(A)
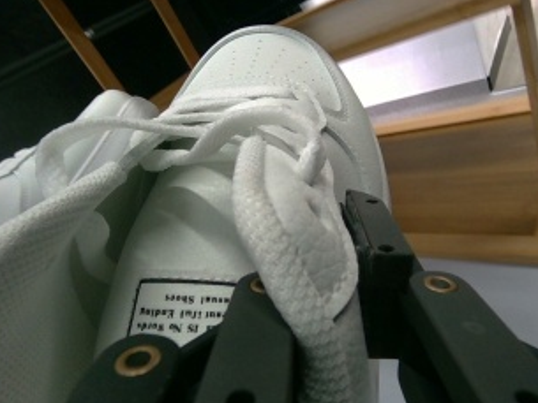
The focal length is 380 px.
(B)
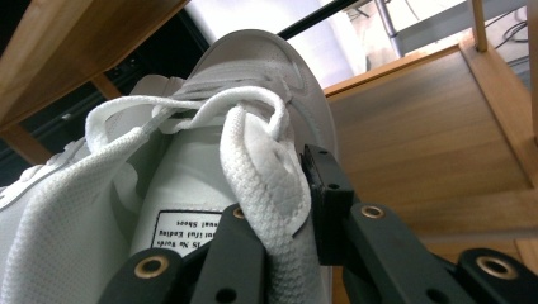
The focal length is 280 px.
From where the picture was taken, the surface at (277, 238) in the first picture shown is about 0.073 m away.
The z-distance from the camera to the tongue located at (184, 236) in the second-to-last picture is 0.112 m.
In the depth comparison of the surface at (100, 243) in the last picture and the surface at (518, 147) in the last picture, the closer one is the surface at (100, 243) in the last picture.
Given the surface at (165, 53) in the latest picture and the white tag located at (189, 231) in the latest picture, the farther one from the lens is the surface at (165, 53) in the latest picture.
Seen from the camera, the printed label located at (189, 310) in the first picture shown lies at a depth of 0.095 m.
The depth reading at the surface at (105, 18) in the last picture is 0.177 m.
